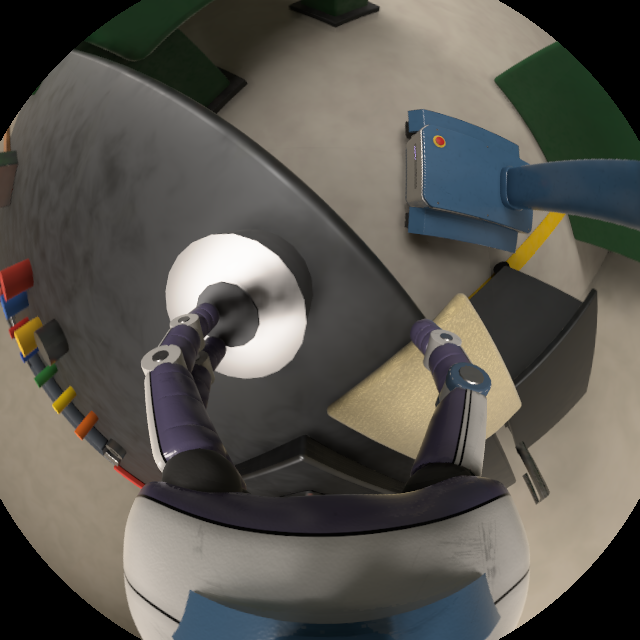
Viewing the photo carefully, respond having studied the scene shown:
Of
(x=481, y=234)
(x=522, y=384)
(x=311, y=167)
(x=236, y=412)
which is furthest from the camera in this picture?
(x=311, y=167)

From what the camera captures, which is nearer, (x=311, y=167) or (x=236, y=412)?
(x=236, y=412)

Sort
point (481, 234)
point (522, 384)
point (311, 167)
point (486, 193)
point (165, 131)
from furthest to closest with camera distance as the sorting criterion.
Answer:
point (311, 167)
point (481, 234)
point (486, 193)
point (522, 384)
point (165, 131)

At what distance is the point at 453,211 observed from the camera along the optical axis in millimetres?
601

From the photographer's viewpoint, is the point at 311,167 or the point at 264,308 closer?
the point at 264,308

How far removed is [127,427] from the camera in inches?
12.73

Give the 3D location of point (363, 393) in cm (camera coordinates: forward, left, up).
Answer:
(19.9, -4.1, -7.0)

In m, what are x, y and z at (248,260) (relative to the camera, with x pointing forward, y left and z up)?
(0.113, 0.039, 0.033)

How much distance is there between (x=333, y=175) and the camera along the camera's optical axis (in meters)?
0.799

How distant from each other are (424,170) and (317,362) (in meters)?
0.721

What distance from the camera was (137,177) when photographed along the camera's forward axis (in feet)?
0.423

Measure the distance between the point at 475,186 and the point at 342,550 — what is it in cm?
91.0

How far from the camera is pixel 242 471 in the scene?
0.896ft

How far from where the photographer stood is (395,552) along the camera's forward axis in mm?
16

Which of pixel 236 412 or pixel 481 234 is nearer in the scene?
pixel 236 412

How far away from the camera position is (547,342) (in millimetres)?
433

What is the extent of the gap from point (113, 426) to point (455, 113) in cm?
176.6

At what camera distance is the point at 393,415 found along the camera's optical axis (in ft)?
0.692

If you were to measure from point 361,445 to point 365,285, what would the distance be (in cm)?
21.7

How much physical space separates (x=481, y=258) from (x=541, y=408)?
0.774m

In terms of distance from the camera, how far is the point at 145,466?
43.5 centimetres

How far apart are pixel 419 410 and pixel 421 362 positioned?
6.8 cm

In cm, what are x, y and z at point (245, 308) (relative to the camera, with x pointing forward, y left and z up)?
(12.4, 4.3, 0.7)
